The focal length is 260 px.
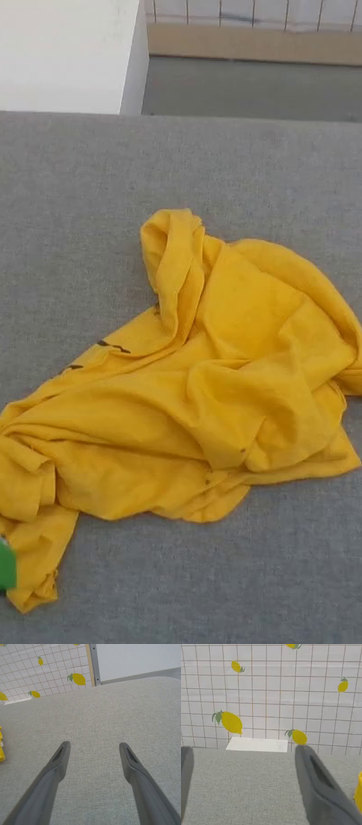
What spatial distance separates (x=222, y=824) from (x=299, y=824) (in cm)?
8.7

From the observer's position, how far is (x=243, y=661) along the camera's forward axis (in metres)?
0.877

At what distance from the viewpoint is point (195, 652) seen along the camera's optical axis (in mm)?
871

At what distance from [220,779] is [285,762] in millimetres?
119

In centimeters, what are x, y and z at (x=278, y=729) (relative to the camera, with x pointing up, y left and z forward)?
(2.1, -2.3, 97.5)

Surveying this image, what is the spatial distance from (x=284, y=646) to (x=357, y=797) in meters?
0.641

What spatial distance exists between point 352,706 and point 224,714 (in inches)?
17.72

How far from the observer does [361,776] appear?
0.317m

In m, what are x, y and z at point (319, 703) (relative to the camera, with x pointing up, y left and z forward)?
(0.107, -0.161, 0.925)

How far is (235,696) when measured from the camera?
0.932 m

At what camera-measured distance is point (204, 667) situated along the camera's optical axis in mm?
893

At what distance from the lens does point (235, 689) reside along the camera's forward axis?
3.018 ft

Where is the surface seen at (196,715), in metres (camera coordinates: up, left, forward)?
(0.073, 0.289, 0.973)

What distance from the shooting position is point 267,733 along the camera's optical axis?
986 mm

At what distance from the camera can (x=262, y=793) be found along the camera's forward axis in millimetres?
352

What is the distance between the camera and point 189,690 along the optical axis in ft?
3.053
